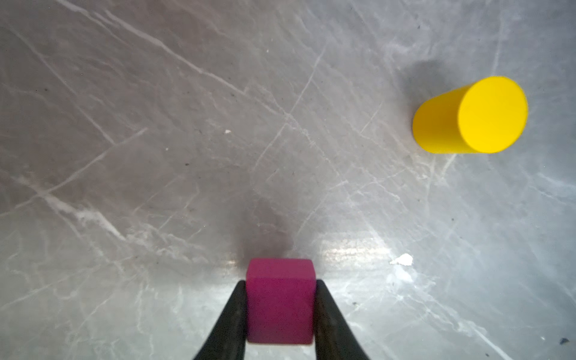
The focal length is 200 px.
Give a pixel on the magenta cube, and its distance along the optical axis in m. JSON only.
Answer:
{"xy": [280, 301], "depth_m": 0.084}

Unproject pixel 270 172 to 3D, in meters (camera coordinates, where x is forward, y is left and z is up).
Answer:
(0.118, 0.006, 0.002)

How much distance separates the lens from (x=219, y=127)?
0.378 ft

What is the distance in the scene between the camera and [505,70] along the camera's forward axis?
0.113 meters

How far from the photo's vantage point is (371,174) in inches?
4.66

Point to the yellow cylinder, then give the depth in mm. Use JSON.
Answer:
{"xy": [470, 117], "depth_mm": 85}

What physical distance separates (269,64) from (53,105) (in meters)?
0.124

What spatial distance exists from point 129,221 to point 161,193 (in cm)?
2.5

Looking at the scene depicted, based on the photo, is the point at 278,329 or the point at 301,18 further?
the point at 301,18

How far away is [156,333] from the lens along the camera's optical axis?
12.7cm

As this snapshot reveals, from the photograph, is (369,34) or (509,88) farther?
(369,34)

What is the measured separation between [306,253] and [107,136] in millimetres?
132

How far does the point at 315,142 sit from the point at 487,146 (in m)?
0.075

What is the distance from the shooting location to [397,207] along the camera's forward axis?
0.120 meters

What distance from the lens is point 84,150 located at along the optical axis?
116 millimetres

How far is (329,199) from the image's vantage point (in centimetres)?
12.0

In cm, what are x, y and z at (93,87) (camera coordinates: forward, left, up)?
(11.3, 10.5, 4.6)

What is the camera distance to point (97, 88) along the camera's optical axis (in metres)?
0.113
